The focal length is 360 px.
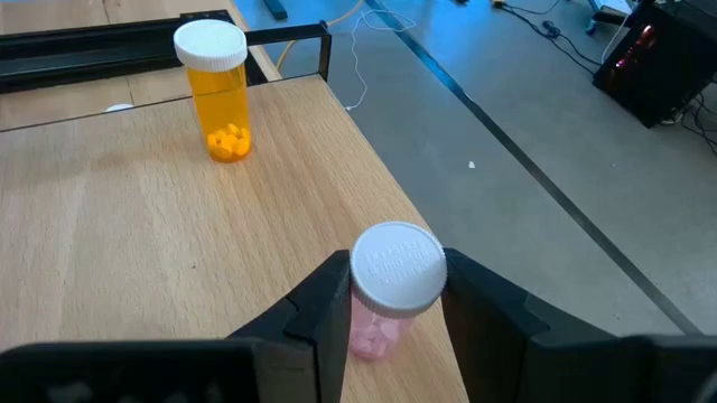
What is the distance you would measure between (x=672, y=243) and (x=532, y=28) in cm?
171.3

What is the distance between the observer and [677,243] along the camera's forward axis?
1555 mm

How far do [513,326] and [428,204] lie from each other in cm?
141.5

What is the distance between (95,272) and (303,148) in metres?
0.107

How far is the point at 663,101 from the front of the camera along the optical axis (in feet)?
6.466

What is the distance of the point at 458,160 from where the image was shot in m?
1.633

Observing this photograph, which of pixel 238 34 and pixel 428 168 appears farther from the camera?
pixel 428 168

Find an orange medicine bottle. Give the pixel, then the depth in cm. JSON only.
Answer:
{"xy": [219, 91], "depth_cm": 14.9}

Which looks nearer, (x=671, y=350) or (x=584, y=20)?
(x=671, y=350)

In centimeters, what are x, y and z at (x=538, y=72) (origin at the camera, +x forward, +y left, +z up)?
(219.9, -105.2, 78.7)

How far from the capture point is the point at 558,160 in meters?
1.746

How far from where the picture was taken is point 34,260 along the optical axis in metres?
0.139

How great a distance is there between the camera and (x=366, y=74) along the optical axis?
1.901 m

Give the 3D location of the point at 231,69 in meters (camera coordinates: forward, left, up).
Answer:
(0.142, 0.053, 0.052)

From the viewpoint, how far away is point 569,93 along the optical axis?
2.124 m

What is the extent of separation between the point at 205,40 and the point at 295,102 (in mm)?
81

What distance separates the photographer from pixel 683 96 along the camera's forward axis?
1.906 metres

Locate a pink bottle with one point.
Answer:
(376, 331)

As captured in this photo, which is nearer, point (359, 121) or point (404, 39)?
point (359, 121)
